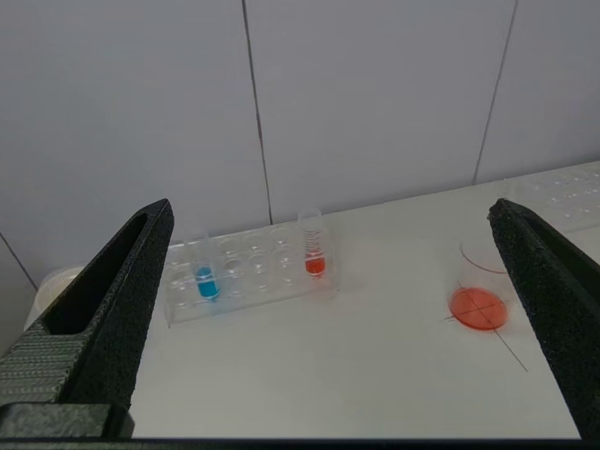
What's the depth to point x=343, y=260?
A. 97.3 centimetres
B. 62.0 centimetres
B
What's the depth to point x=272, y=385?
A. 46.3 centimetres
B. 22.2 centimetres
A
What's the depth to point x=84, y=52?
A. 31.7 centimetres
B. 48.1 centimetres
B
What's the depth to point x=402, y=75?
A. 105.9 centimetres
B. 187.8 centimetres
C. 59.8 centimetres
D. 332.8 centimetres
C
What's the depth to point x=62, y=215?
A. 129.5 centimetres
B. 13.5 centimetres
C. 28.7 centimetres
D. 60.9 centimetres
D
What's the depth to point x=4, y=100?
A. 34.3 centimetres
B. 49.3 centimetres
B
Find the real distance, not the image one, between point x=402, y=75 and point x=343, y=260.
A. 59.2 centimetres
B. 120.4 centimetres
C. 14.3 centimetres
D. 29.1 centimetres
D
